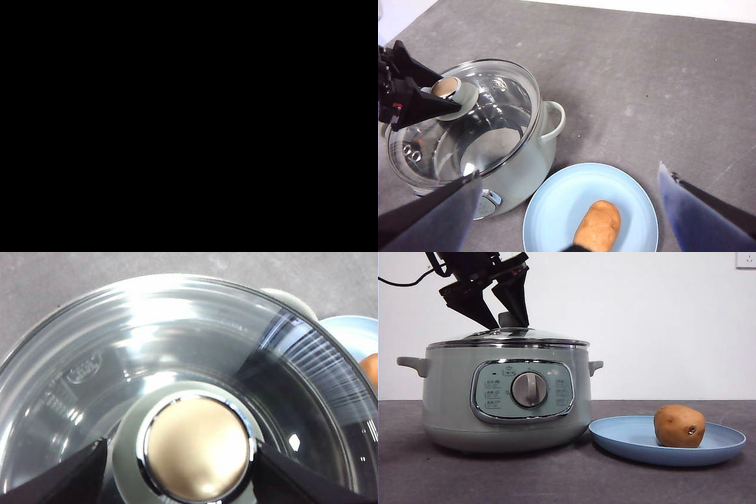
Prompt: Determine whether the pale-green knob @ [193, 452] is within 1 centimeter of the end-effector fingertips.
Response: No

